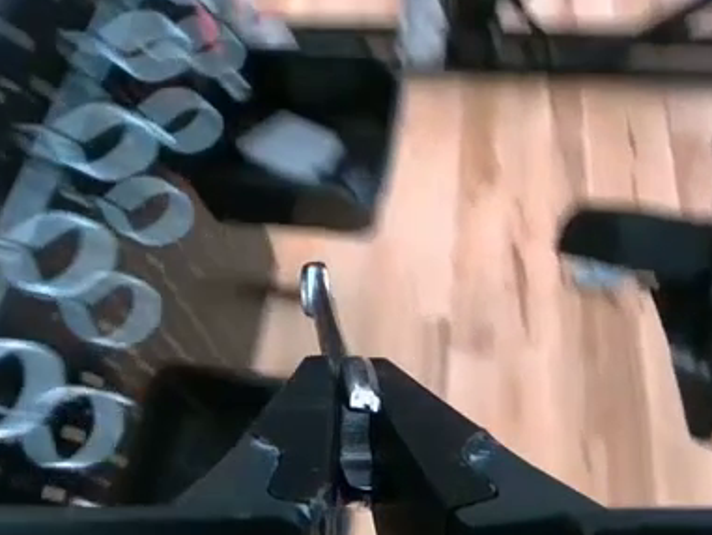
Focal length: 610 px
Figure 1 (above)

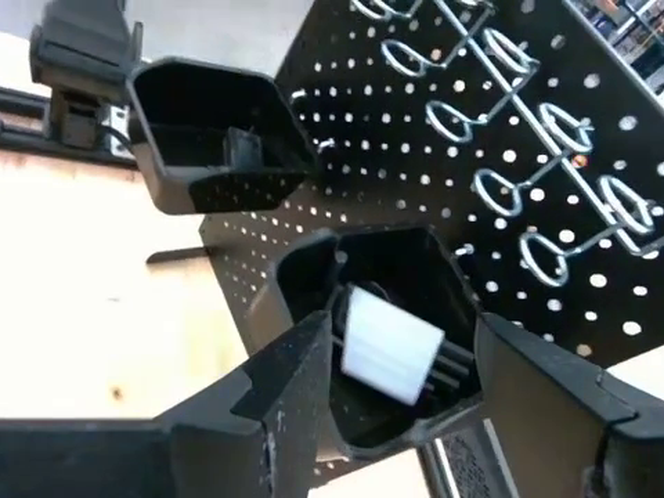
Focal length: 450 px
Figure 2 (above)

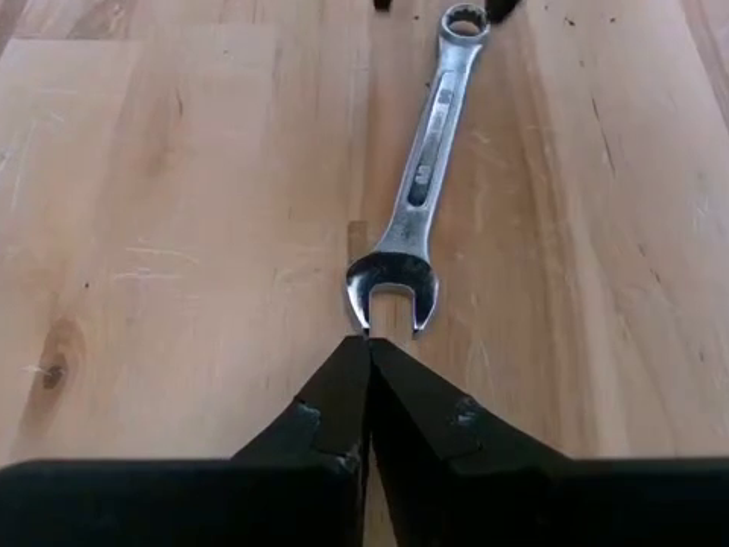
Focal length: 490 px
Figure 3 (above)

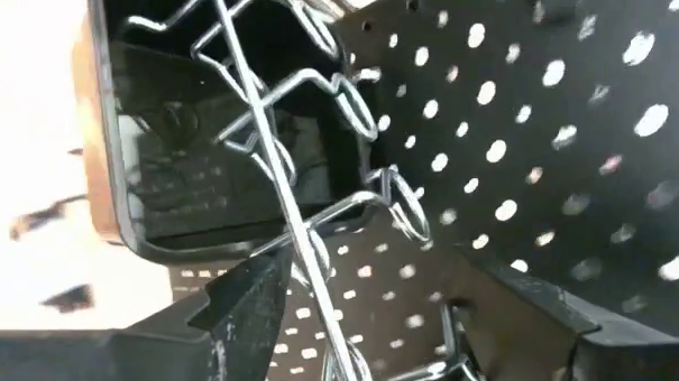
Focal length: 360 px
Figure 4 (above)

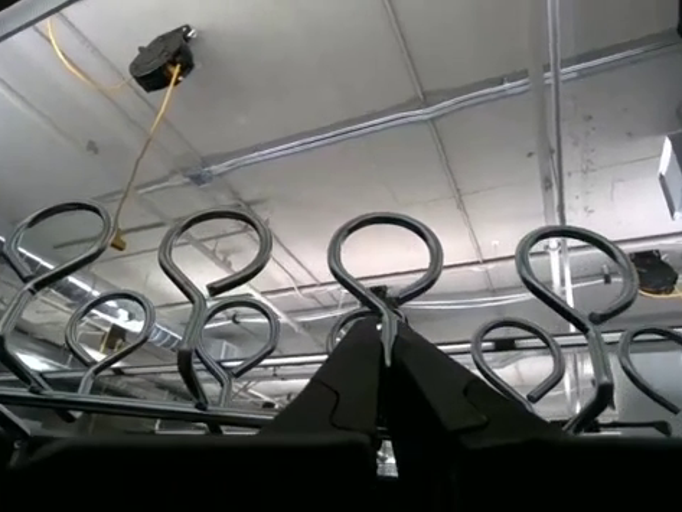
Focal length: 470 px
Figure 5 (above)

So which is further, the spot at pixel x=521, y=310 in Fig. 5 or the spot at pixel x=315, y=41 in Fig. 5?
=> the spot at pixel x=521, y=310 in Fig. 5
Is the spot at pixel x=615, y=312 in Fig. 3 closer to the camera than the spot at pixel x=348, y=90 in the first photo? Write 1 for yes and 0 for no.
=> 1
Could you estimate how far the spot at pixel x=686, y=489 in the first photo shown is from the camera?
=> 51.8 centimetres
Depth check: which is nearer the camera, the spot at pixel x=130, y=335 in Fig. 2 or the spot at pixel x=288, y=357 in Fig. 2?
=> the spot at pixel x=288, y=357 in Fig. 2
